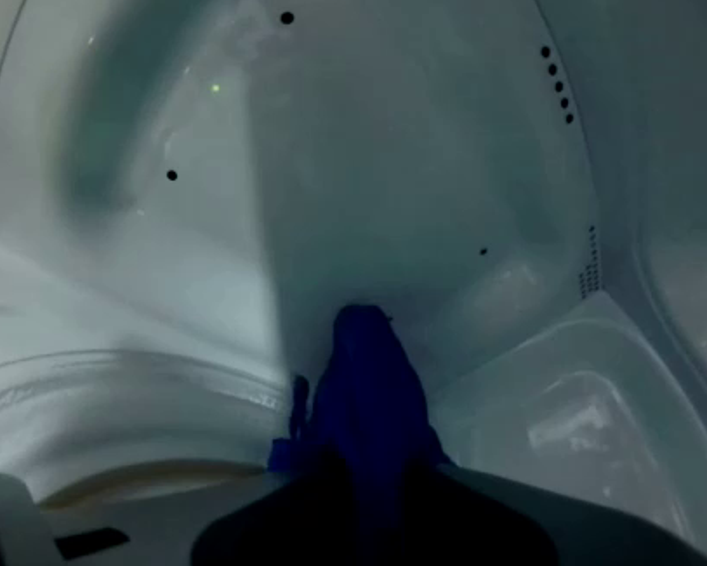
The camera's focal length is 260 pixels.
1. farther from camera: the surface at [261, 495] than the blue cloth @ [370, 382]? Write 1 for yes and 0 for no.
0
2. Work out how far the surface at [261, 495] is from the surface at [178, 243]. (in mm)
96 mm
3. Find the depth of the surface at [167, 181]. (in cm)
8.4 cm
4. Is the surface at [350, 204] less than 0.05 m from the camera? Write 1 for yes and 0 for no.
0
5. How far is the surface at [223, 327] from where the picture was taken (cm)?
11.9 cm
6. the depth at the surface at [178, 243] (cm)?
9.8 cm
